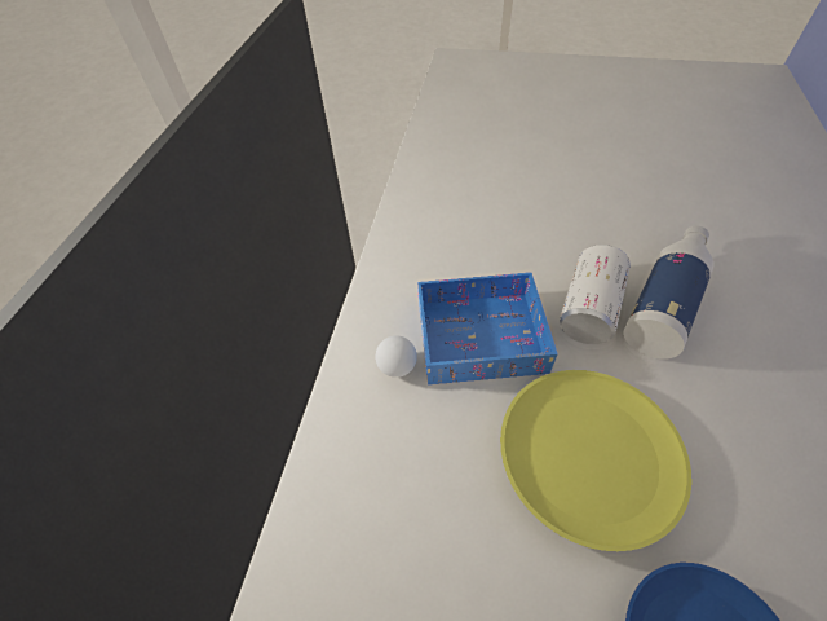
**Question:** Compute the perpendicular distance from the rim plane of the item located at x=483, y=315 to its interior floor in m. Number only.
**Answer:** 0.04

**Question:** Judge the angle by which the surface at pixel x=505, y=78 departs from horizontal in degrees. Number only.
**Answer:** 0

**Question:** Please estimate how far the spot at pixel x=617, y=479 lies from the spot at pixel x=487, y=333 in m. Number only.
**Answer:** 0.22

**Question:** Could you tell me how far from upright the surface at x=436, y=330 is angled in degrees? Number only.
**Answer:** 90

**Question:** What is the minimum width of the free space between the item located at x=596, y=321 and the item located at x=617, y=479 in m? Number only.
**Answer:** 0.04

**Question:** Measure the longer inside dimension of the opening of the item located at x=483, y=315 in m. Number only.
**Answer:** 0.14

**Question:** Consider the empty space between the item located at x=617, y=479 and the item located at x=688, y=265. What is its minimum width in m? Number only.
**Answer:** 0.06

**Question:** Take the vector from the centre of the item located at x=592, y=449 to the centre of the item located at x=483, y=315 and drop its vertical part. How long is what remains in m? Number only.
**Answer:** 0.19

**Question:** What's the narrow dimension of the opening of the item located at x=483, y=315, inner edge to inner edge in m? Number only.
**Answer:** 0.12

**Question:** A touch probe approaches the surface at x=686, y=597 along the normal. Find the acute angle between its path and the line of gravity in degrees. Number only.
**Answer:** 0

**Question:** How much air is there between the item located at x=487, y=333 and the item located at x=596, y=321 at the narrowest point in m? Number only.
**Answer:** 0.02

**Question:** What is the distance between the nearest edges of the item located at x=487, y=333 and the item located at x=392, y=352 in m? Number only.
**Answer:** 0.01

